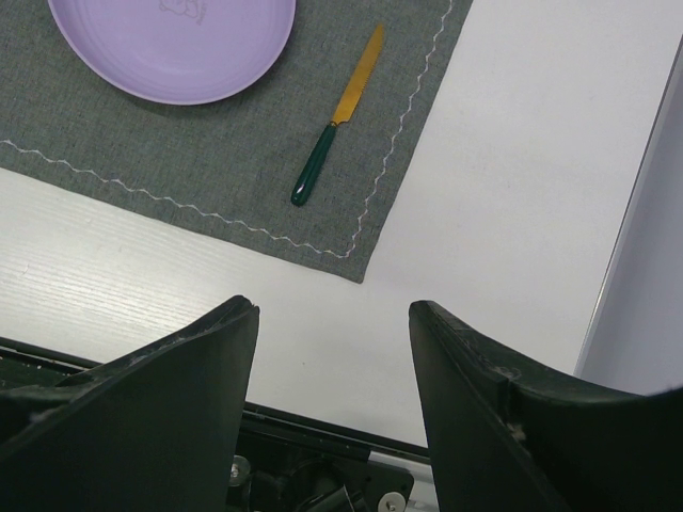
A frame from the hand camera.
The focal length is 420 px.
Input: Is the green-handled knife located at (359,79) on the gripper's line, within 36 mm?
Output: no
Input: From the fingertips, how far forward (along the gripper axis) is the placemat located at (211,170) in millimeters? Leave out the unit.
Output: 222
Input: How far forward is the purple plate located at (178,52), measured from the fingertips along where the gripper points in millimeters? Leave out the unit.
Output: 290
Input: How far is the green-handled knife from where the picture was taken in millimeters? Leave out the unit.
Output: 403
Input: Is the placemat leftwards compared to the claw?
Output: yes
